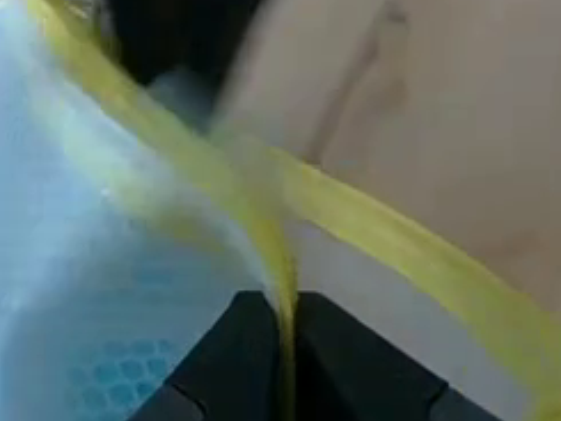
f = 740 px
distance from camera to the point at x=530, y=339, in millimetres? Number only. 217
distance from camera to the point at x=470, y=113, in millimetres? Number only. 271
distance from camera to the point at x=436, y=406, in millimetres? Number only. 72
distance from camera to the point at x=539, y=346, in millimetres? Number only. 215
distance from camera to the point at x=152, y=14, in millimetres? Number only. 159
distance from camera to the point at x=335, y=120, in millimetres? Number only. 287
